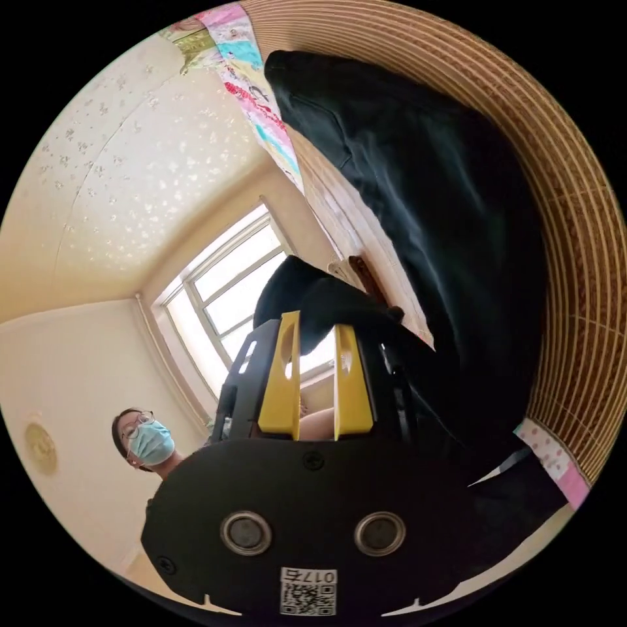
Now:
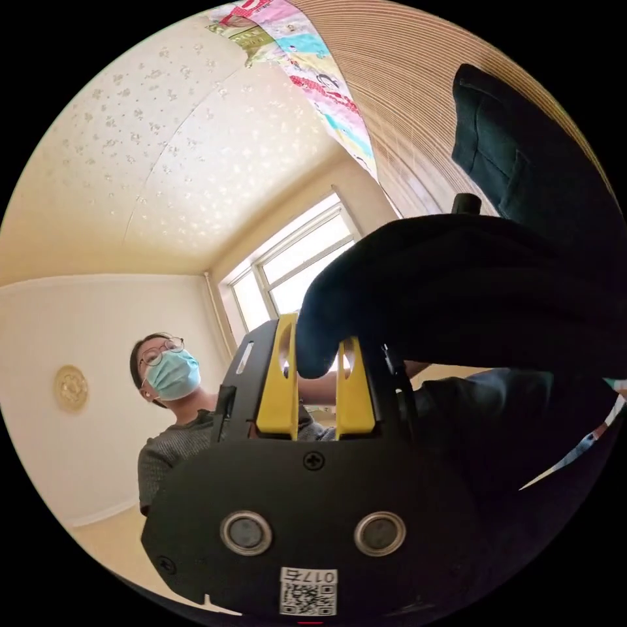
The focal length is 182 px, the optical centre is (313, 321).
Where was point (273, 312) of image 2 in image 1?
[211, 330]
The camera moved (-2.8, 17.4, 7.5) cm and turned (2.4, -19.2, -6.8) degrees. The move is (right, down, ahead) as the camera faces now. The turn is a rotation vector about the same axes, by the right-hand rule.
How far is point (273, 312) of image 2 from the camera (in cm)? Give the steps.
In image 1: (211, 330)
Lens distortion: too large to triangulate
Depth by eye: about 207.6 cm
